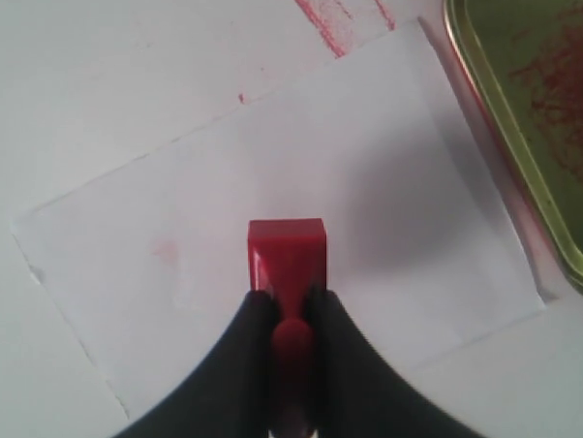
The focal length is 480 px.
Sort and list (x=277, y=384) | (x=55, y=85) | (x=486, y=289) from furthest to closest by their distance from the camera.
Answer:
1. (x=486, y=289)
2. (x=55, y=85)
3. (x=277, y=384)

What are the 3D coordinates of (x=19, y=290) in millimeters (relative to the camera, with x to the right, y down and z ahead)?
(-91, 24, 160)

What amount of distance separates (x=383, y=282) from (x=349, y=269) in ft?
0.041

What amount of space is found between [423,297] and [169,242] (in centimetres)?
8.8

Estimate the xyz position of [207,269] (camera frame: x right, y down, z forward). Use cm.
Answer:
(-2.8, 1.7, 16.2)

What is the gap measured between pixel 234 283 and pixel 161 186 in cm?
4.1

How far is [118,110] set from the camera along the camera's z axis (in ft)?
0.489

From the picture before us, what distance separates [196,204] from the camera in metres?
0.157

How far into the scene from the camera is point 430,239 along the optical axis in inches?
6.39

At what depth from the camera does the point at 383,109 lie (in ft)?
0.499

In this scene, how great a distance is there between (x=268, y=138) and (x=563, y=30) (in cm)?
9.6

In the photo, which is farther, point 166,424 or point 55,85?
point 55,85

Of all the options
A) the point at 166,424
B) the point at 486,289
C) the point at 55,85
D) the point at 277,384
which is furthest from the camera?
the point at 486,289

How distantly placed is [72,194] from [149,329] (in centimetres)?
5.2

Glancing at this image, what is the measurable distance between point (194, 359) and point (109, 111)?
0.088m

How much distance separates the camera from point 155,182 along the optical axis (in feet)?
0.507

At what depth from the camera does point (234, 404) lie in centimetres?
7.2

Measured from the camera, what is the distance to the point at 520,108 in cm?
15.3

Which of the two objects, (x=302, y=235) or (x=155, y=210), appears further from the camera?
(x=155, y=210)

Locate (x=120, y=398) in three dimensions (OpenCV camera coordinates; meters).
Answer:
(-0.060, 0.063, 0.170)

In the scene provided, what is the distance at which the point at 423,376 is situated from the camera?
173 mm

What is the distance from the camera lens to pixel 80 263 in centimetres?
15.9

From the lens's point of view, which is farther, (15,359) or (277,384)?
(15,359)
